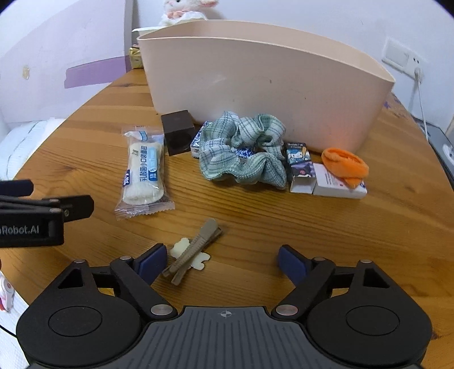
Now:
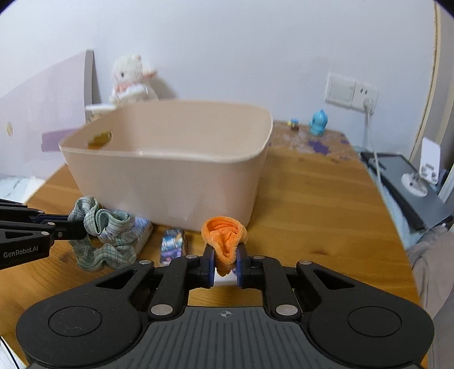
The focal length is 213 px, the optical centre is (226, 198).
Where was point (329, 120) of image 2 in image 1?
hidden
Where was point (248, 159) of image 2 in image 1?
[392, 83]
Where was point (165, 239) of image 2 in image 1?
[290, 151]
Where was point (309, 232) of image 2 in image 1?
[398, 170]
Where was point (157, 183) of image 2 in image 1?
[299, 84]
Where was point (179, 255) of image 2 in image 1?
[312, 168]
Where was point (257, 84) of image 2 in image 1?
[319, 30]
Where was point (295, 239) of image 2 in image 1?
[390, 173]
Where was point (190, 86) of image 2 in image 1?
[249, 21]
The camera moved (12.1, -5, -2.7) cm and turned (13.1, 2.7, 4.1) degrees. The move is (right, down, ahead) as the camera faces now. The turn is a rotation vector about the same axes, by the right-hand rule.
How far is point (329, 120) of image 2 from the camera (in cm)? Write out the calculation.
Match in image 1: hidden, so can't triangulate
Estimated depth ≈ 56.7 cm
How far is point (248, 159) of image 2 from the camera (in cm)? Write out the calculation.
Match in image 1: (392, 83)
Lens distortion: too large to triangulate
Estimated depth ≈ 18.4 cm
